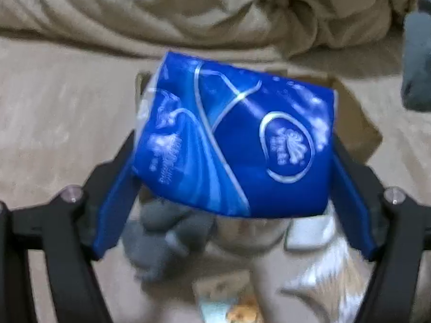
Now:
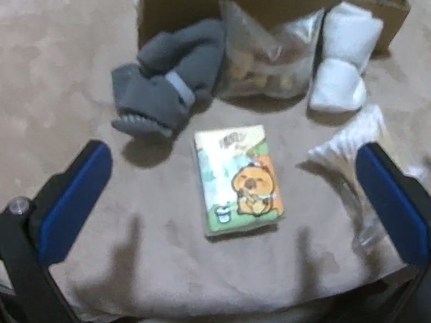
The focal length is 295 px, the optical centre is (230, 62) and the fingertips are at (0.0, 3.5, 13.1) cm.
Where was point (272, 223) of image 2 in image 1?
out of view
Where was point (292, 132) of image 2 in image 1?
[272, 268]
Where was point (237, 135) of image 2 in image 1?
[228, 283]
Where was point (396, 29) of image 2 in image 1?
[371, 153]
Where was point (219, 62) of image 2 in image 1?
[211, 223]
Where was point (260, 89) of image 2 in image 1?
[245, 245]
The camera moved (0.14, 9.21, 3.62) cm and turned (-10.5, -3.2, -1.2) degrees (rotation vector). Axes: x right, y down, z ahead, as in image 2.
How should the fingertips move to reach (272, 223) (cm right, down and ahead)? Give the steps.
Match in image 1: out of view, so can't triangulate
Estimated depth ≈ 15.3 cm
Right of the camera ≈ 2.4 cm
Down from the camera ≈ 9.4 cm
From the fingertips = (right, down, depth) − fingertips = (2.4, 9.4, 15.3) − (0.0, 3.5, 13.1) = (2.4, 5.9, 2.2) cm
Between the fingers? no
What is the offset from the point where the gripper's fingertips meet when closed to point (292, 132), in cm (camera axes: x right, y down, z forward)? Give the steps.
Match in image 1: (272, 268)
Lens distortion: too large to triangulate
Estimated depth ≈ 21.3 cm
Right of the camera ≈ 4.6 cm
Down from the camera ≈ 5.2 cm
From the fingertips = (right, down, depth) − fingertips = (4.6, 5.2, 21.3) − (0.0, 3.5, 13.1) = (4.6, 1.7, 8.2) cm
Between the fingers? no
